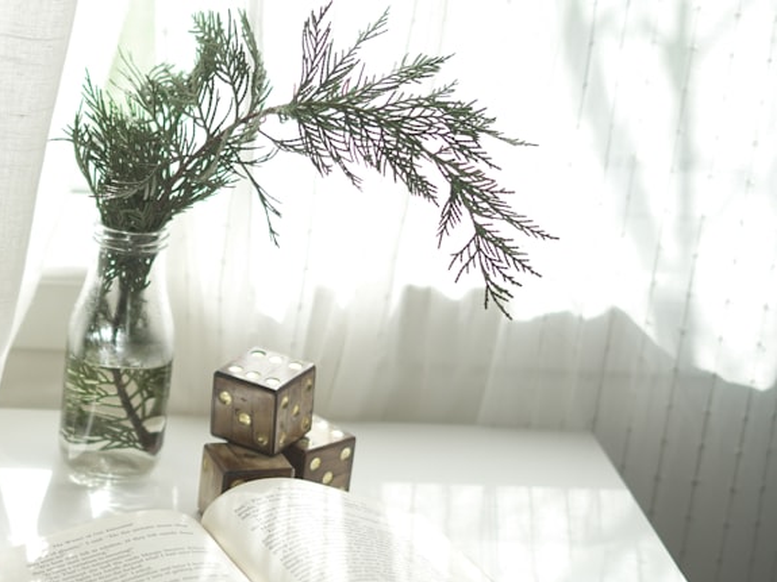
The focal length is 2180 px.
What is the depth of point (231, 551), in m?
1.159
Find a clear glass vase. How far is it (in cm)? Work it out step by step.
Pixel: (119, 361)
Edges: (106, 480), (133, 234)
Size in the image = sqrt((133 - 106)^2 + (480 - 234)^2) = 247 px
Physical size ≈ 14.0 cm
Depth = focal length * physical size / size in the image = 2180 * 14.0 / 247 = 123.6 cm
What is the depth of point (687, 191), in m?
1.335
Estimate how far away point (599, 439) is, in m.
1.404
